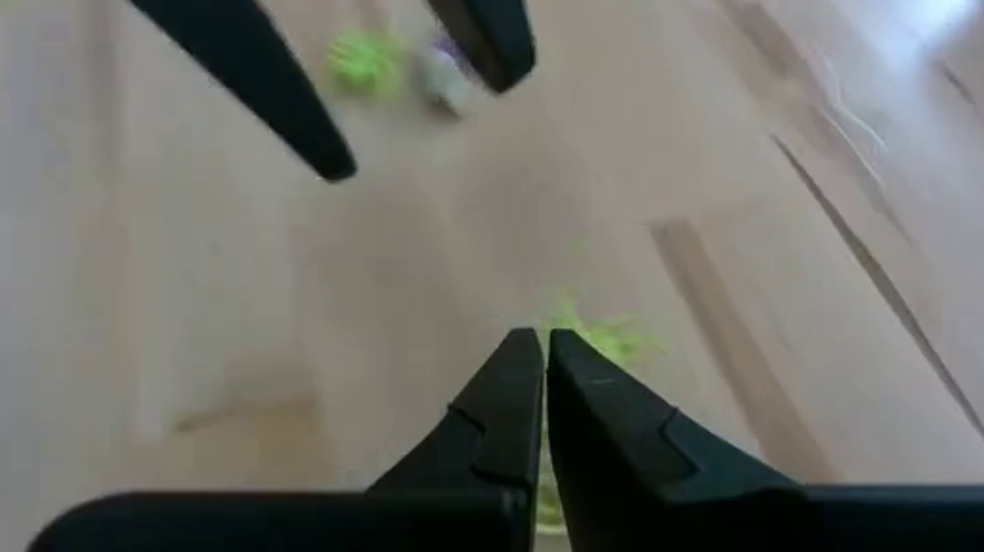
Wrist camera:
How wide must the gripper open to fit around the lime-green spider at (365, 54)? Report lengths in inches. 0.8
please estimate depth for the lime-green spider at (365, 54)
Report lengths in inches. 7.5
